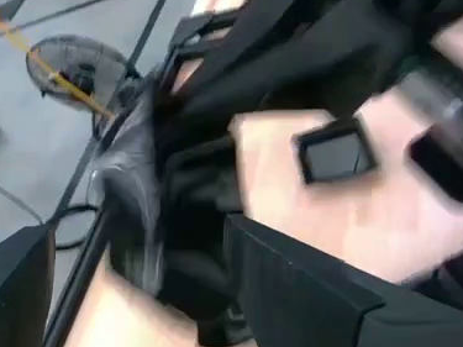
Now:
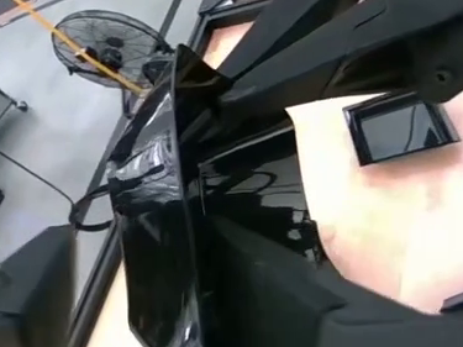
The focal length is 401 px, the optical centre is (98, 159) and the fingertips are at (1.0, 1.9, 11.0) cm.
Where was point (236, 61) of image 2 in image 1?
[189, 87]
